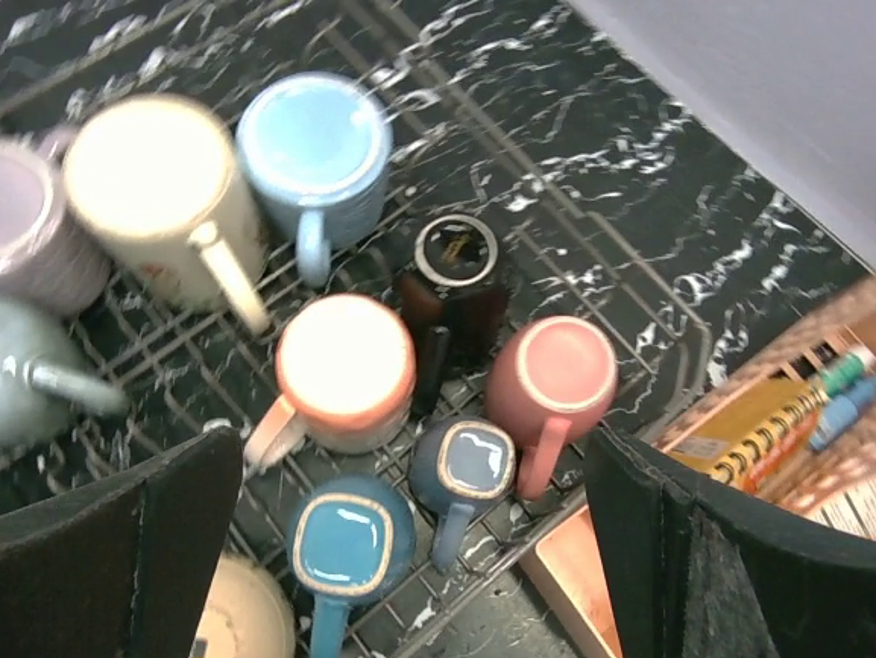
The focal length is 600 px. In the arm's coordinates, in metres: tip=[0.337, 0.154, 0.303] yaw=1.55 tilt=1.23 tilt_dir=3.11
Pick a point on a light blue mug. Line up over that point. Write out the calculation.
Light blue mug: pixel (315, 143)
Spot straight below the gripper: (409, 521)
Gap right in the image ≈ -0.067 m
Gap up in the image ≈ 0.245 m
Image right, in the arm's axes = (cos(yaw), sin(yaw)) = (cos(1.55), sin(1.55)) = (0.021, 1.000)
Image up, in the arm's axes = (-sin(yaw), cos(yaw)) = (-1.000, 0.021)
Move = gap right · image right + gap up · image up = -0.067 · (0.021, 1.000) + 0.245 · (-1.000, 0.021) = (-0.246, -0.062) m
Goal = tip + move = (0.337, 0.154) + (-0.246, -0.062) = (0.091, 0.092) m
Length of the move = √((-0.246)² + (-0.062)²) = 0.254 m
Lined up to begin with (within 0.02 m)? 0.254 ≥ 0.02, so no
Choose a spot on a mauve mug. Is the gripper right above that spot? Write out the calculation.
Mauve mug: pixel (25, 249)
Spot straight below the gripper: (409, 521)
Gap right in the image ≈ -0.239 m
Gap up in the image ≈ 0.160 m
Image right, in the arm's axes = (cos(yaw), sin(yaw)) = (cos(1.55), sin(1.55)) = (0.021, 1.000)
Image up, in the arm's axes = (-sin(yaw), cos(yaw)) = (-1.000, 0.021)
Move = gap right · image right + gap up · image up = -0.239 · (0.021, 1.000) + 0.160 · (-1.000, 0.021) = (-0.165, -0.236) m
Goal = tip + move = (0.337, 0.154) + (-0.165, -0.236) = (0.172, -0.082) m
Length of the move = √((-0.165)² + (-0.236)²) = 0.288 m
Lined up (within 0.02 m)? 0.288 ≥ 0.02, so no
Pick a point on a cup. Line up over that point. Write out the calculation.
Cup: pixel (152, 178)
Spot straight below the gripper: (409, 521)
Gap right in the image ≈ -0.157 m
Gap up in the image ≈ 0.195 m
Image right, in the arm's axes = (cos(yaw), sin(yaw)) = (cos(1.55), sin(1.55)) = (0.021, 1.000)
Image up, in the arm's axes = (-sin(yaw), cos(yaw)) = (-1.000, 0.021)
Move = gap right · image right + gap up · image up = -0.157 · (0.021, 1.000) + 0.195 · (-1.000, 0.021) = (-0.198, -0.153) m
Goal = tip + move = (0.337, 0.154) + (-0.198, -0.153) = (0.139, 0.001) m
Length of the move = √((-0.198)² + (-0.153)²) = 0.250 m
Lined up to begin with (within 0.02 m)? 0.250 ≥ 0.02, so no
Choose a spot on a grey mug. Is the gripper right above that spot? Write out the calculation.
Grey mug: pixel (25, 373)
Spot straight below the gripper: (409, 521)
Gap right in the image ≈ -0.228 m
Gap up in the image ≈ 0.084 m
Image right, in the arm's axes = (cos(yaw), sin(yaw)) = (cos(1.55), sin(1.55)) = (0.021, 1.000)
Image up, in the arm's axes = (-sin(yaw), cos(yaw)) = (-1.000, 0.021)
Move = gap right · image right + gap up · image up = -0.228 · (0.021, 1.000) + 0.084 · (-1.000, 0.021) = (-0.089, -0.226) m
Goal = tip + move = (0.337, 0.154) + (-0.089, -0.226) = (0.248, -0.072) m
Length of the move = √((-0.089)² + (-0.226)²) = 0.243 m
Lined up (within 0.02 m)? 0.243 ≥ 0.02, so no
